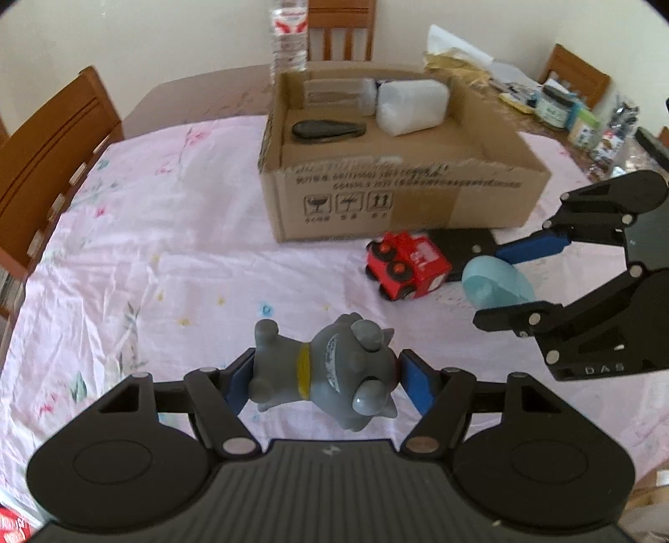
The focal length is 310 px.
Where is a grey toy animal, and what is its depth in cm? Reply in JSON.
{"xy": [345, 370], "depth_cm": 12.1}
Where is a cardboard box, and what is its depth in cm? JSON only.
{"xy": [468, 172], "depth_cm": 21.4}
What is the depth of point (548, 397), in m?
0.071
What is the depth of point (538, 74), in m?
1.061
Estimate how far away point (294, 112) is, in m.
0.376
